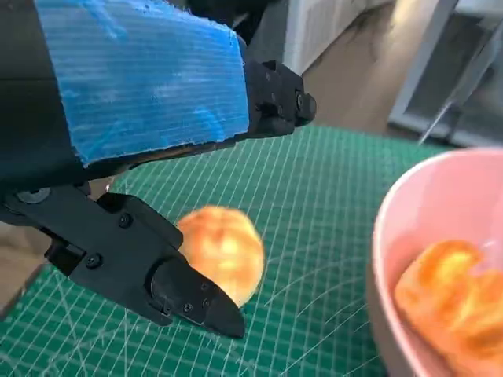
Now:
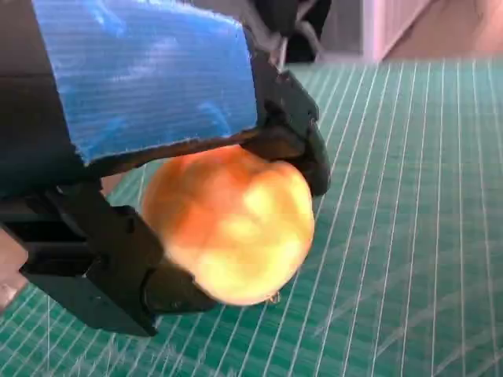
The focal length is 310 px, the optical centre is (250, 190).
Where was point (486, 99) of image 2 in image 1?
[365, 162]
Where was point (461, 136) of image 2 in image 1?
[349, 187]
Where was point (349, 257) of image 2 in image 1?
[282, 262]
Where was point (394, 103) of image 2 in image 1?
[312, 155]
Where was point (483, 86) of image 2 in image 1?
[364, 153]
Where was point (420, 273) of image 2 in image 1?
[320, 273]
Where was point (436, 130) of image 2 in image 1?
[336, 181]
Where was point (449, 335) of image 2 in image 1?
[331, 305]
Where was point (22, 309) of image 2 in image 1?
[36, 298]
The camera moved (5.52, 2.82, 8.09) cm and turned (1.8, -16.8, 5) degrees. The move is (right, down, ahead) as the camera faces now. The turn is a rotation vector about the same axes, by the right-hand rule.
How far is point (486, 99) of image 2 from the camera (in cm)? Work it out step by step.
Same point in image 1: (365, 162)
Lens distortion: small
Corrected for the turn = (365, 162) rotated by (-1.8, 16.8, -5) degrees = (481, 152)
Disparity in y = 152 - 99 = 53 px
Pixels from centre = 152 - 190 = -38 px
Depth = (focal length * move down - pixels from centre * move ahead) / disparity = (310 * 2.82 - (-38) * 8.09) / 53 = (874.2 - (-307.42)) / 53 = 1181.62 / 53 = 22.3 cm
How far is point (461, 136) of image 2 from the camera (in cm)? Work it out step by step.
Same point in image 1: (349, 187)
Lens distortion: small
Corrected for the turn = (349, 187) rotated by (-1.8, 16.8, -5) degrees = (463, 183)
Disparity in y = 183 - 136 = 47 px
Pixels from centre = 183 - 190 = -7 px
Depth = (focal length * move down - pixels from centre * move ahead) / disparity = (310 * 2.82 - (-7) * 8.09) / 47 = (874.2 - (-56.63)) / 47 = 930.83 / 47 = 19.8 cm
